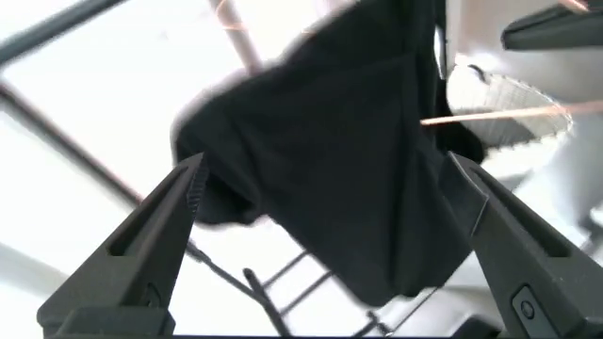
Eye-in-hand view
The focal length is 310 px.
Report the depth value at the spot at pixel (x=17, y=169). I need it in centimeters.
82.8 centimeters

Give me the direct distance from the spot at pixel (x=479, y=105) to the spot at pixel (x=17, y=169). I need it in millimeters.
1473 millimeters

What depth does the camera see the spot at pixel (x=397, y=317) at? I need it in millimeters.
1084 millimeters

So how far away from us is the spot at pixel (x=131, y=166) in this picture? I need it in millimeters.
975 millimeters

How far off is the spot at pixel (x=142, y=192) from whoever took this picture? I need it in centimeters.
104.8 centimeters

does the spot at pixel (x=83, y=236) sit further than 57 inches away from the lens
no

